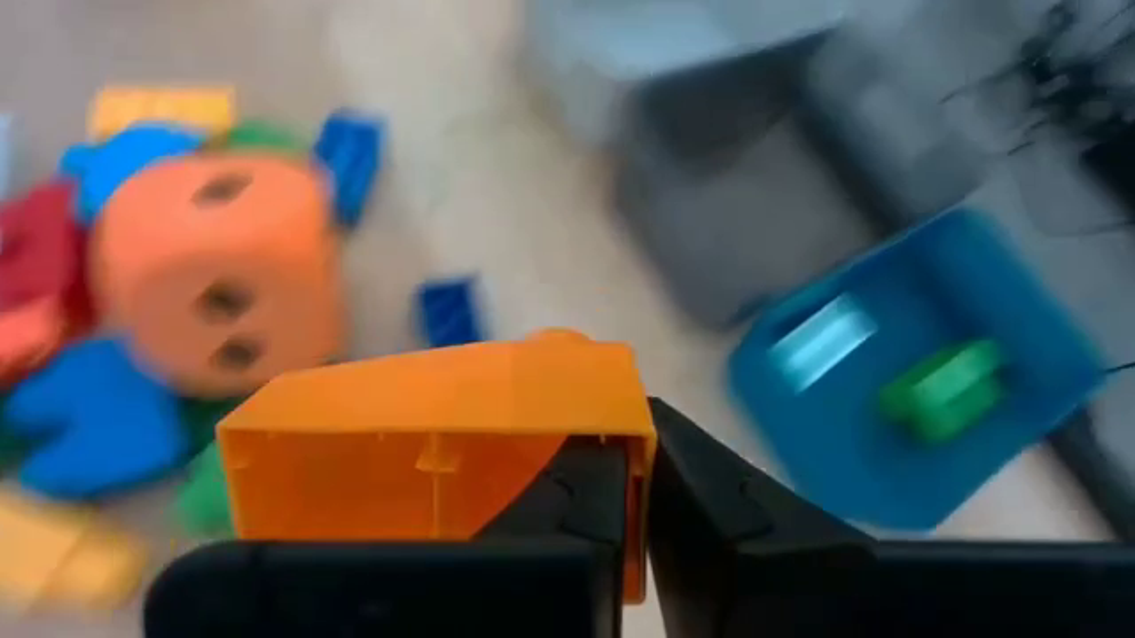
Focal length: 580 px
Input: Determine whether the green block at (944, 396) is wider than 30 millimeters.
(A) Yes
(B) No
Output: (A) Yes
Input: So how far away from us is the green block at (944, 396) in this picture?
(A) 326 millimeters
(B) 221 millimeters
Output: (A) 326 millimeters
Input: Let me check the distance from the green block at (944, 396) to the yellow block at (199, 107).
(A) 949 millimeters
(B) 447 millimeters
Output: (B) 447 millimeters
